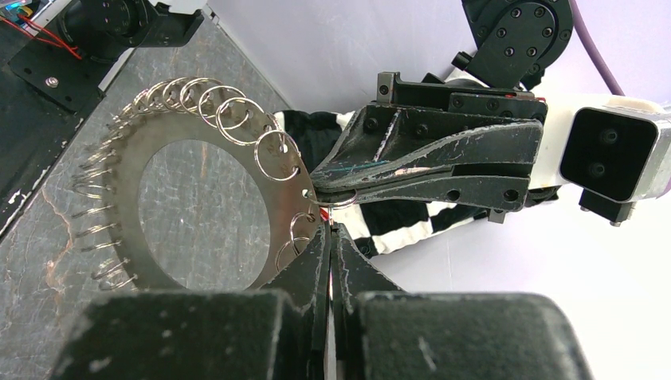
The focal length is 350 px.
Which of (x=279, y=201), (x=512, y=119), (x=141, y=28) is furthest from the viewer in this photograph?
(x=141, y=28)

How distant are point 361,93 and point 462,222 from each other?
1.295ft

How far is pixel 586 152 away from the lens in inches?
7.30

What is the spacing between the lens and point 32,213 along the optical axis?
0.338 meters

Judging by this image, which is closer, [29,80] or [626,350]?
[29,80]

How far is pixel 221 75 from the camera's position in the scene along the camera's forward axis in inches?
24.33

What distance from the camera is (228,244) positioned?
0.550 metres

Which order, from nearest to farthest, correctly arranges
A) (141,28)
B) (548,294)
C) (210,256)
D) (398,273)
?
(141,28), (210,256), (548,294), (398,273)

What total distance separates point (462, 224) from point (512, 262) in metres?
0.137

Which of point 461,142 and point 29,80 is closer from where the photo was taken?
point 461,142

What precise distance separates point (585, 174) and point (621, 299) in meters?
0.684

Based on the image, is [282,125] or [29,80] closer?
[29,80]

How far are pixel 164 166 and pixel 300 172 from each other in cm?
39.7

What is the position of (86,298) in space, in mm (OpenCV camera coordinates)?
(-265, 116, 363)

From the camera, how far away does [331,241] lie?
0.391 ft

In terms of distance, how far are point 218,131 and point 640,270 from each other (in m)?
0.866

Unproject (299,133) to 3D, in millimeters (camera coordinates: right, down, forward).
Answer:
(-79, -123, 750)

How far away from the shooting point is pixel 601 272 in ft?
2.325

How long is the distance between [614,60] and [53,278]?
100.0 centimetres

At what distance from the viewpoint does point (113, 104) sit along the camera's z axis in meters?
0.433

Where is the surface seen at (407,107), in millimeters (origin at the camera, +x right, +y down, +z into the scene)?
(42, -48, 201)

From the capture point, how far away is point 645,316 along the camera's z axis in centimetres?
64.6

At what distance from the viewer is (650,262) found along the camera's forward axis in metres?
0.683
